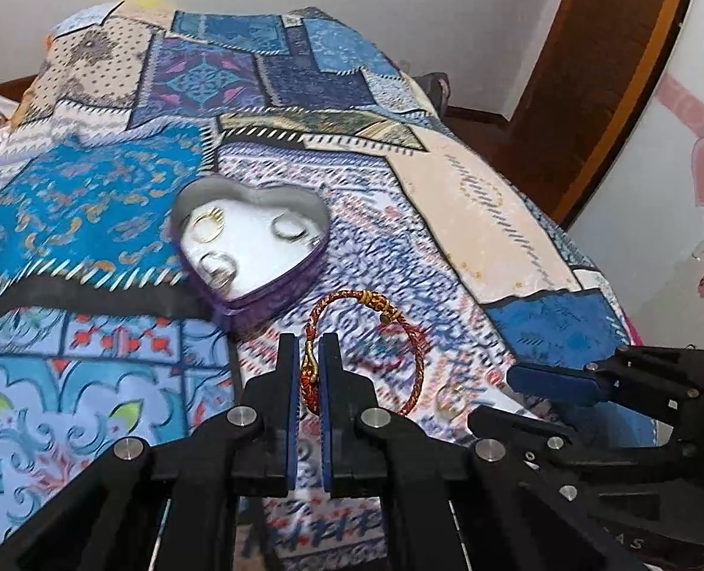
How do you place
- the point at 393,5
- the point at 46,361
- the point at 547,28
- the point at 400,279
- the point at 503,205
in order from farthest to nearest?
the point at 547,28, the point at 393,5, the point at 503,205, the point at 400,279, the point at 46,361

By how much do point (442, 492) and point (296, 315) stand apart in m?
0.165

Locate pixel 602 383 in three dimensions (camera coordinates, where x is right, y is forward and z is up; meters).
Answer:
(0.127, 0.149, -0.052)

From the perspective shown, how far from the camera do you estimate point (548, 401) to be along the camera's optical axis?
192 mm

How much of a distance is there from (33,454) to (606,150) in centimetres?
140.8

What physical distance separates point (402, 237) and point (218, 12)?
1393 millimetres

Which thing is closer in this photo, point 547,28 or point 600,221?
point 600,221

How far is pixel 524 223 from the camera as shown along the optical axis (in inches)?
14.42

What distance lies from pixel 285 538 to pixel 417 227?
0.814 feet

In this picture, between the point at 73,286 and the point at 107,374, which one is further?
the point at 73,286

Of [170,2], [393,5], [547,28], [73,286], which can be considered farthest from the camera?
[547,28]

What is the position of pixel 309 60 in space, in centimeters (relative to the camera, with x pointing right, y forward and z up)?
(-7.6, 63.8, 45.2)

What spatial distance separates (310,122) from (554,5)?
2130 mm

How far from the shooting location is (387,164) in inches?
14.08

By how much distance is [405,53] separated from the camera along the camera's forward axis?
1527 mm

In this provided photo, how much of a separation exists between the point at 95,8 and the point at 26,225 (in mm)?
628

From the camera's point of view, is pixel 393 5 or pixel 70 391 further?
pixel 393 5

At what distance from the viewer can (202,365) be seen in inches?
7.24

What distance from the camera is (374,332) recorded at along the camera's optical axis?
8.54 inches

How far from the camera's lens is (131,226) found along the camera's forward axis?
230mm

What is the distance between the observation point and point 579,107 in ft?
4.885

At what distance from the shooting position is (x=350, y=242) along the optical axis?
0.872 feet

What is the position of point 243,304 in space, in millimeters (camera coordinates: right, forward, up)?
(-56, 184, -11)
